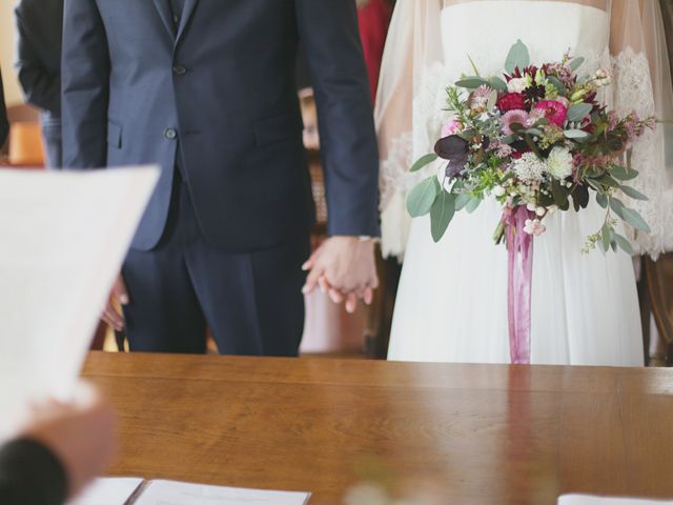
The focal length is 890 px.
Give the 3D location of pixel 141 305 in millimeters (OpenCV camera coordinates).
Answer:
(-428, 116, 1958)

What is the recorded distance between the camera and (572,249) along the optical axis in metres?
2.33

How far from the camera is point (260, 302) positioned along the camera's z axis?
1920mm

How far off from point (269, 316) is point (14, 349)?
142cm

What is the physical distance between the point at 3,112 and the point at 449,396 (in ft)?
4.22

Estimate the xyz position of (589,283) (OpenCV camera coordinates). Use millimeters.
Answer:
(665, 82, 2348)

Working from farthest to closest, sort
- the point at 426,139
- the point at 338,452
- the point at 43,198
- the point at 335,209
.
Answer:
the point at 426,139
the point at 335,209
the point at 338,452
the point at 43,198

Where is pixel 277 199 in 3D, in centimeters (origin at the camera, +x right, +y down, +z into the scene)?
(-13, -12, 194)

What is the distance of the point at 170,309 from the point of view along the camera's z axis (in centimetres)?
195

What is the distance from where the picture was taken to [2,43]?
6000 millimetres

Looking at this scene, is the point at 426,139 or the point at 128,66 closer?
the point at 128,66

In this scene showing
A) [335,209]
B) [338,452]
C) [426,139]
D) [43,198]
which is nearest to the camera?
[43,198]

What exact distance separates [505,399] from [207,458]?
435 mm

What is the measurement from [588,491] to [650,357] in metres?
2.42

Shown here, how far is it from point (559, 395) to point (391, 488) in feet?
1.26

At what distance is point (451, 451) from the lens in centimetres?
111

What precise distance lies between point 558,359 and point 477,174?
632 millimetres

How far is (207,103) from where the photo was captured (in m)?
1.87

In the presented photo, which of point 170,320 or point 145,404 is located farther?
point 170,320

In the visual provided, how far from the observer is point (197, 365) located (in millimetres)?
1452

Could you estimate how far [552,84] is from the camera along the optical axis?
1.88 m

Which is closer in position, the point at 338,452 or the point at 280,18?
the point at 338,452

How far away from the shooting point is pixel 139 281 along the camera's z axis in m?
1.95
